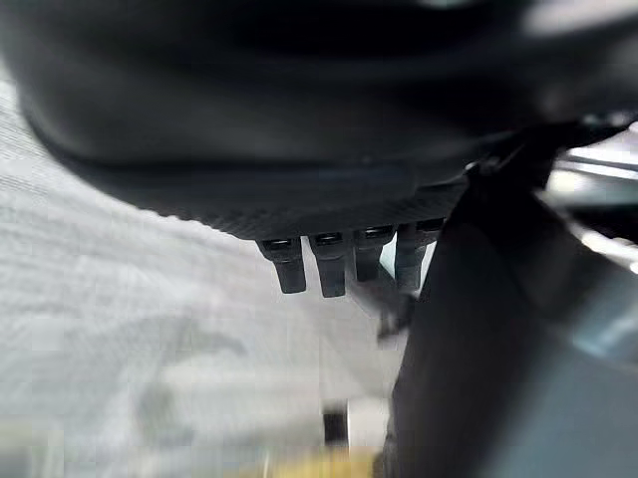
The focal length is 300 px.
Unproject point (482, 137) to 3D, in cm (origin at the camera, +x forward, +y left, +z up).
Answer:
(5.3, -2.6, 2.0)

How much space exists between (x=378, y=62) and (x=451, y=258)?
39mm

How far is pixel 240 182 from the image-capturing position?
61 mm

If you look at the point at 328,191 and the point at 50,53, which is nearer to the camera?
the point at 50,53

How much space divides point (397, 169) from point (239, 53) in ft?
0.108

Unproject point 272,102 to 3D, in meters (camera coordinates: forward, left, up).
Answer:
(0.047, 0.009, 0.023)

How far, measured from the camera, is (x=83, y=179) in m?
0.062

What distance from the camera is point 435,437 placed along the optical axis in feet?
0.218

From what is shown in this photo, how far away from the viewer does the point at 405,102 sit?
47mm

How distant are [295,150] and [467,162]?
0.109 ft

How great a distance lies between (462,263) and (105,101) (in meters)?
0.067

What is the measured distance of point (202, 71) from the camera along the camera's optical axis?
4.3cm

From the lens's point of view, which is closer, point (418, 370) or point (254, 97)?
point (254, 97)

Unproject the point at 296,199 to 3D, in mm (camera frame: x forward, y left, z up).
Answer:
(67, 8, 12)

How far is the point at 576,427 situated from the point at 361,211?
0.057m

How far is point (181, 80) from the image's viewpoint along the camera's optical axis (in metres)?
0.044

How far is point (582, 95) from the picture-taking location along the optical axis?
1.81 inches

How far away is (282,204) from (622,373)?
0.066 metres

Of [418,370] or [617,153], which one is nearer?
[617,153]

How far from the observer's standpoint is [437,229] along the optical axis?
105 millimetres

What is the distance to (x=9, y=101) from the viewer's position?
261 millimetres
